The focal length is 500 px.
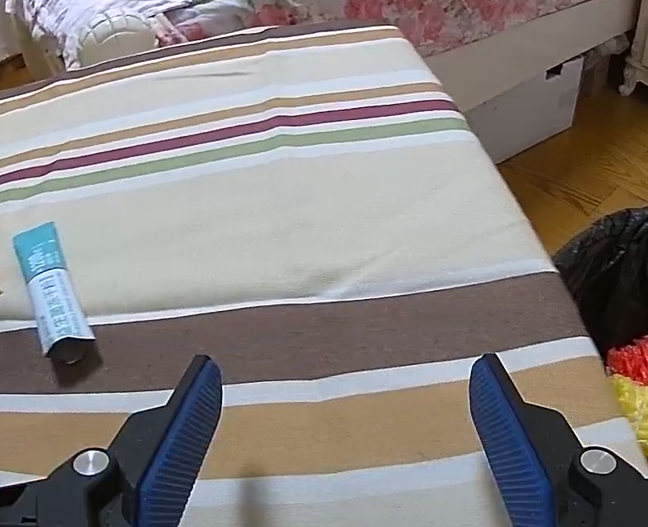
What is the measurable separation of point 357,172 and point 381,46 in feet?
0.478

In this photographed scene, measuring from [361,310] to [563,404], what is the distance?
74mm

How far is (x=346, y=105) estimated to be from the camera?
10.23 inches

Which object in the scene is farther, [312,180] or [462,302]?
[312,180]

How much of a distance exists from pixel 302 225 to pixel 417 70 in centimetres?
14.7

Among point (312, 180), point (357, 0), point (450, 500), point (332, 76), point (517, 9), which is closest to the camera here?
point (450, 500)

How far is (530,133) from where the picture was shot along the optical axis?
124.5 cm

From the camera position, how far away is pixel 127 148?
0.260 m

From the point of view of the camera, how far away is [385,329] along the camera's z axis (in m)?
0.161

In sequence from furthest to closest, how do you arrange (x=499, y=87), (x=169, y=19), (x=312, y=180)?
1. (x=499, y=87)
2. (x=169, y=19)
3. (x=312, y=180)

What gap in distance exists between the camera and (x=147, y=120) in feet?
0.913

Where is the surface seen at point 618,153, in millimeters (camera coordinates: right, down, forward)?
(863, -316, 1247)

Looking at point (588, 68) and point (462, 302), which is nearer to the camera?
point (462, 302)

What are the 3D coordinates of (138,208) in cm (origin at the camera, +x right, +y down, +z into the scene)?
(-8.7, -2.5, 22.0)

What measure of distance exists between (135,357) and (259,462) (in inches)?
2.38

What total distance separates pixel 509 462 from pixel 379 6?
2.429 ft

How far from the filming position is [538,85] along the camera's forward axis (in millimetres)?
1134

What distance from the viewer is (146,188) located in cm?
23.0

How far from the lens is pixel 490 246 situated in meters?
0.181

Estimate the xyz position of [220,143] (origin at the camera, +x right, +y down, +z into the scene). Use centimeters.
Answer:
(-5.4, -6.2, 24.9)

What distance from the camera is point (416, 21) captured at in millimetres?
750

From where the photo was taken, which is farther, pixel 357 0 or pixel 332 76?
pixel 357 0

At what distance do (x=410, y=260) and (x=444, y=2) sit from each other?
75.7 cm
